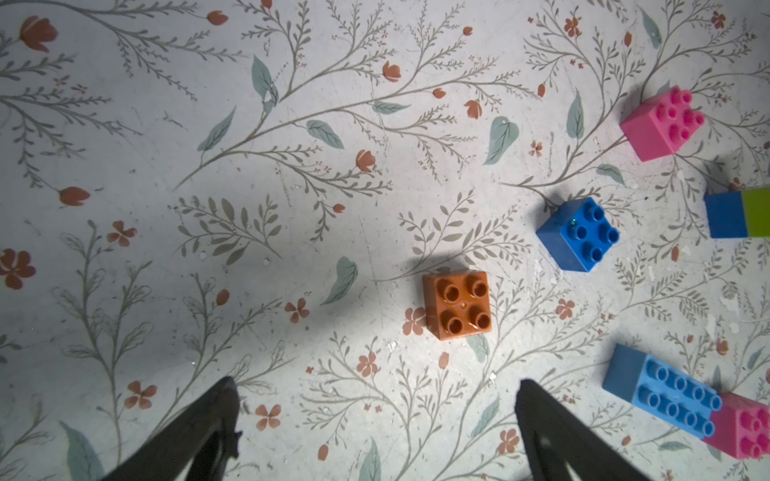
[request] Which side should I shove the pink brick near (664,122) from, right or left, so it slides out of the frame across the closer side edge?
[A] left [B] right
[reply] [A] left
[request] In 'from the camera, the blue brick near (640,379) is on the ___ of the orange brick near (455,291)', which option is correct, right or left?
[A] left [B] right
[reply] [B] right
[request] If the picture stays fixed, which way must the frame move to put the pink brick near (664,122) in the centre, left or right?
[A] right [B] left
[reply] [A] right
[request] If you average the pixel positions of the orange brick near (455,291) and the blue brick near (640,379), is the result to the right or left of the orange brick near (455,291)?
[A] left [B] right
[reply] [B] right
